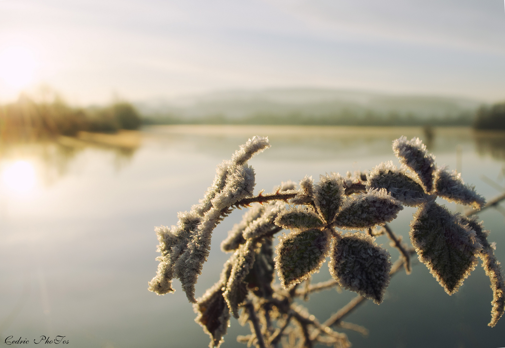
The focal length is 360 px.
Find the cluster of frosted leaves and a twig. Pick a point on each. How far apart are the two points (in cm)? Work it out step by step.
Cluster of frosted leaves: at (203, 221), depth ≈ 17.8 cm
Twig: at (267, 198), depth ≈ 17.6 cm
Difference across the image ≈ 3.3 cm
Depth difference = 17.8 - 17.6 = 0.2 cm
Straight-line distance = √(difference across the image² + depth difference²) = √(3.3² + 0.2²) = 3.3 cm
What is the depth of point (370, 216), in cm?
15.8
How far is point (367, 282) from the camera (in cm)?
16.0
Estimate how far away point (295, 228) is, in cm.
17.2
